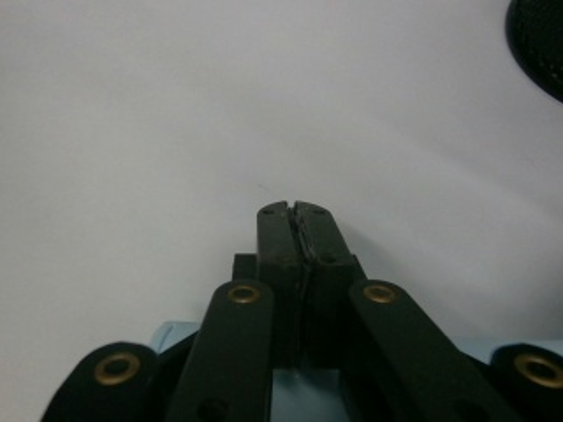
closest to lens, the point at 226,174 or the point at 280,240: The point at 280,240.
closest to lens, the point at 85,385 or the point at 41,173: The point at 85,385.
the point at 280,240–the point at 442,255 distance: 6.3cm.
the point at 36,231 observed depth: 13.1cm.
